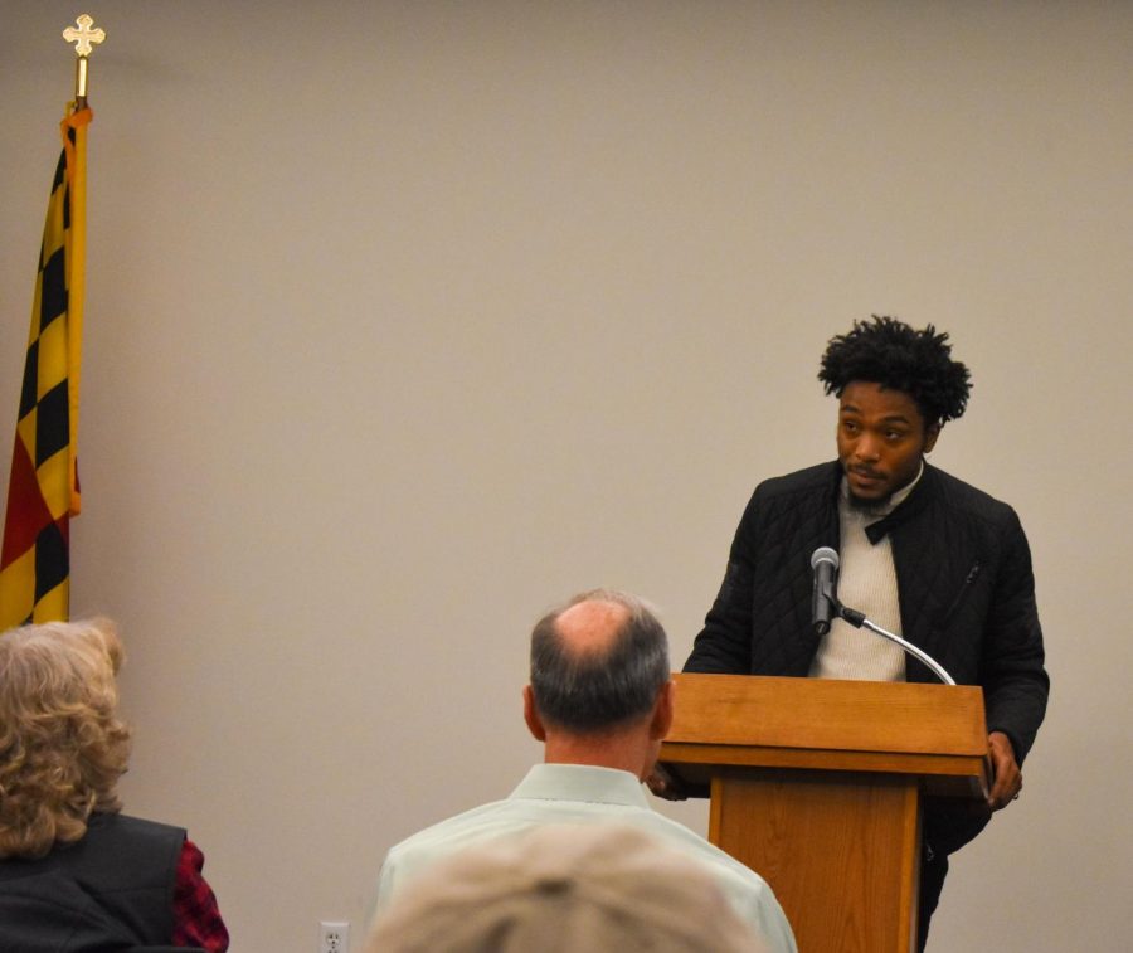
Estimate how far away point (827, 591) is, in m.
6.898
